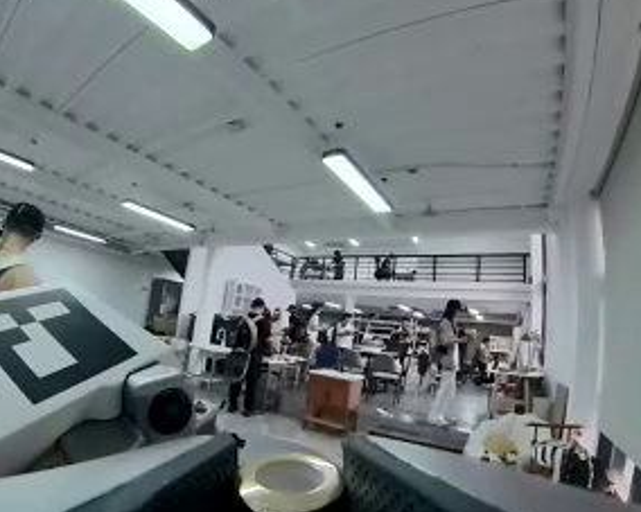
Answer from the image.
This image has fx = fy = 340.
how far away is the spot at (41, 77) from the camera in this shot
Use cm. Roughly 202.5 centimetres.
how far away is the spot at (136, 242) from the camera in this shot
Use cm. Roughly 578.0 centimetres.
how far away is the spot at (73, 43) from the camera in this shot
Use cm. Roughly 174.3 centimetres.
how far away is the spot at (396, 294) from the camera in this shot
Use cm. Roughly 588.0 centimetres.
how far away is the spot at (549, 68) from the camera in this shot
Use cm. Roughly 171.9 centimetres.
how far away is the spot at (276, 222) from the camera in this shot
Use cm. Roughly 512.0 centimetres.
